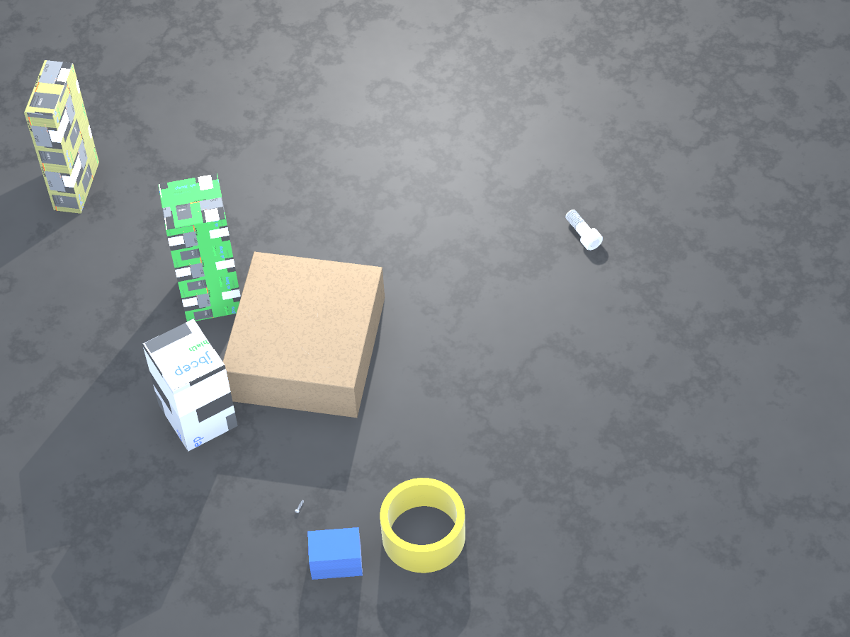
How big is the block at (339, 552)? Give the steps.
Actual size ≈ 5.6 cm
Opposite edges: (309, 555), (360, 551)
Size in pixels = sqrt((360 - 309)^2 + (555 - 551)^2) = 51 px
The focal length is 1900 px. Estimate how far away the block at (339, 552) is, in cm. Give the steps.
Distance from the camera = focal length * actual size / size in pixels = 1900 * 5.6 / 51 = 208.6 cm
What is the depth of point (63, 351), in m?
2.28
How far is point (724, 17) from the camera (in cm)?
256.8
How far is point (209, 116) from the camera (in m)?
2.49
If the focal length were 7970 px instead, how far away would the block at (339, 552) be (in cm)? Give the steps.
Distance from the camera = focal length * actual size / size in pixels = 7970 * 5.6 / 51 = 875.1 cm
